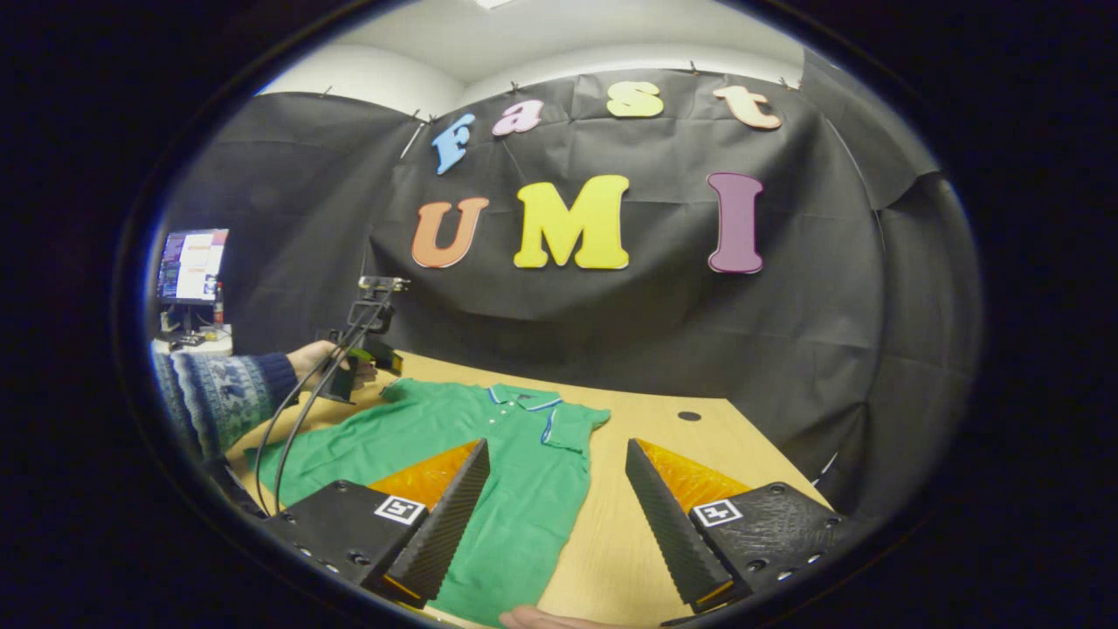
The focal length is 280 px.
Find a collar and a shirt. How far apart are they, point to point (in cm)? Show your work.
Collar: pixel (534, 400), depth ≈ 57.7 cm
Shirt: pixel (440, 413), depth ≈ 46.6 cm
Offset across the image ≈ 17.0 cm
Depth offset = 57.7 - 46.6 = 11.1 cm
Total distance = √(offset across the image² + depth offset²) = √(17.0² + 11.1²) = 20.3 cm
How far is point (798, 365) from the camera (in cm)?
50.6
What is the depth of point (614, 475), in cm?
33.2
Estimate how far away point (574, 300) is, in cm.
73.9
